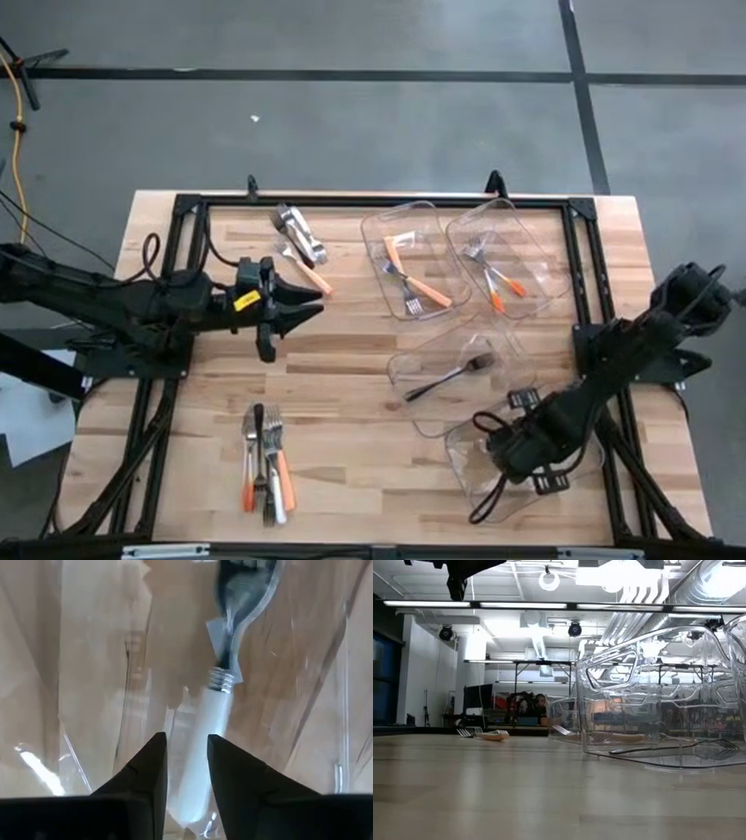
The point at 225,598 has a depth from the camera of 4.4 inches.
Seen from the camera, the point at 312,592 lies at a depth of 4.5 inches.
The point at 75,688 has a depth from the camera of 5.3 inches.
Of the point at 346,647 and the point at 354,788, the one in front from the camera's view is the point at 346,647.
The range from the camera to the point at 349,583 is 4.4 inches.
